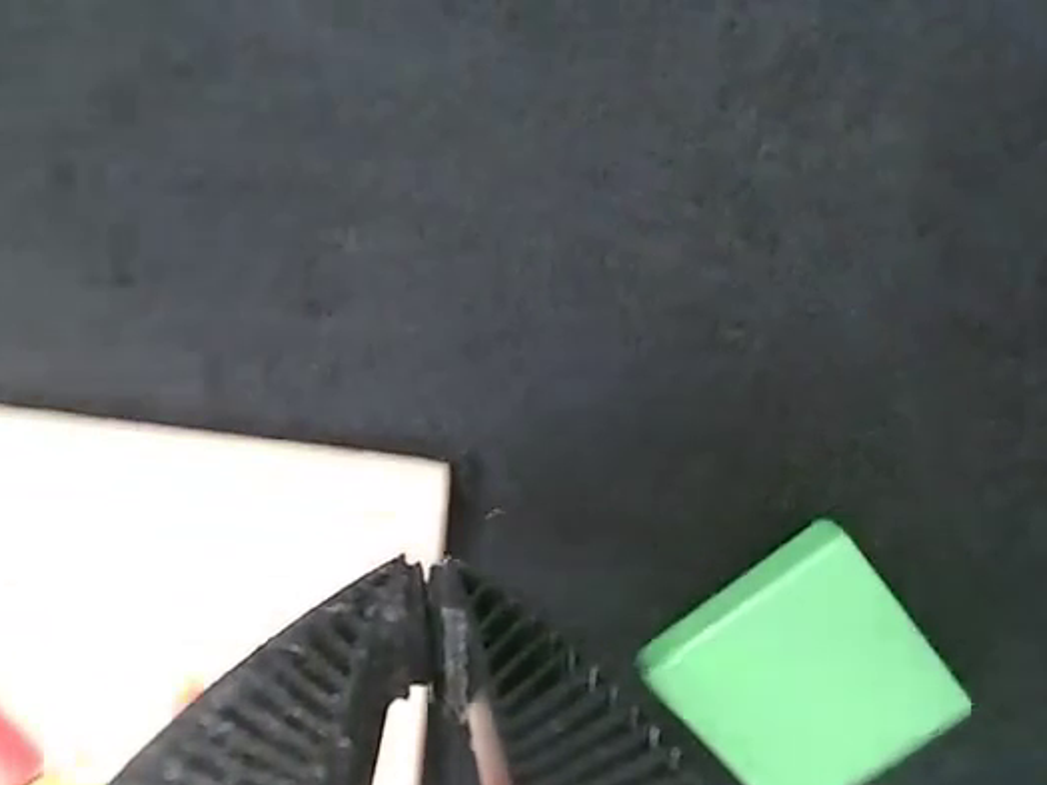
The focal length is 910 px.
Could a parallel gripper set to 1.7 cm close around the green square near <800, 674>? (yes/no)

No.

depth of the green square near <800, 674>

13.3 cm, roughly.

